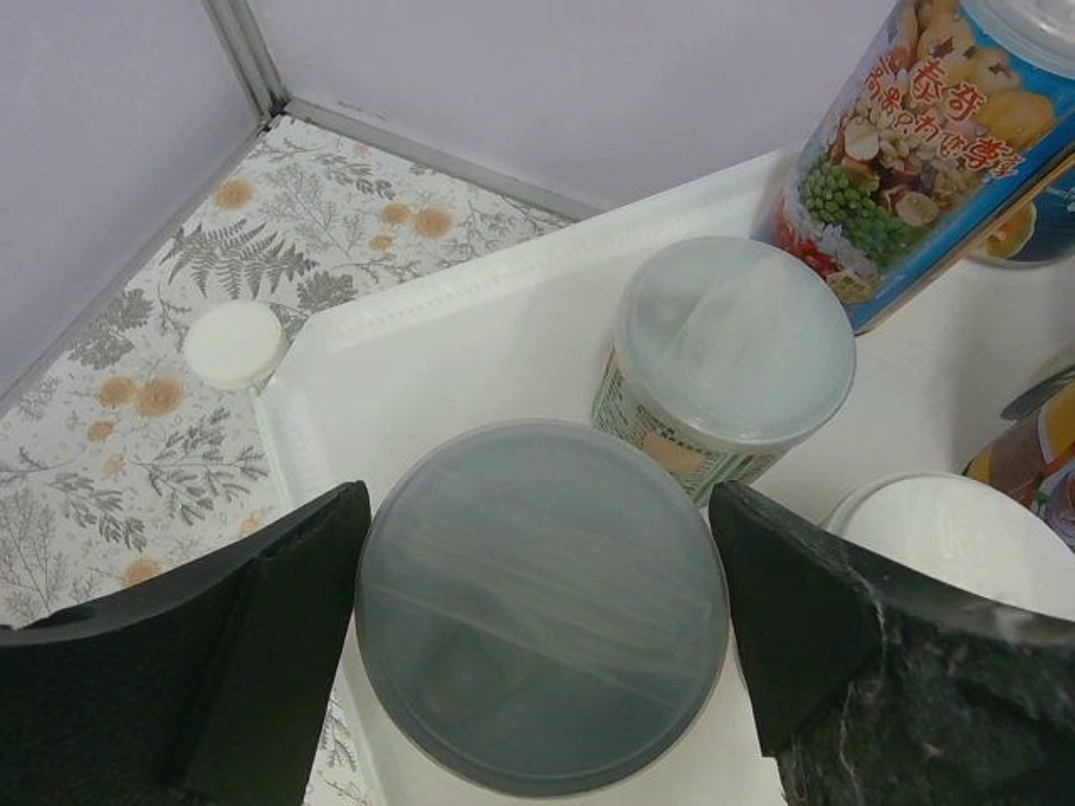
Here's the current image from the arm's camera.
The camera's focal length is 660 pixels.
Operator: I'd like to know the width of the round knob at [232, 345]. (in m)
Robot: About 0.036m.
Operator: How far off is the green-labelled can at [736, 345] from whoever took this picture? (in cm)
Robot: About 17.8cm.
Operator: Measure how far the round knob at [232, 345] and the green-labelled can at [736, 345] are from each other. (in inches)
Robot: About 7.0in.
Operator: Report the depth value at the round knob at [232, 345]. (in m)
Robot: About 0.239m.
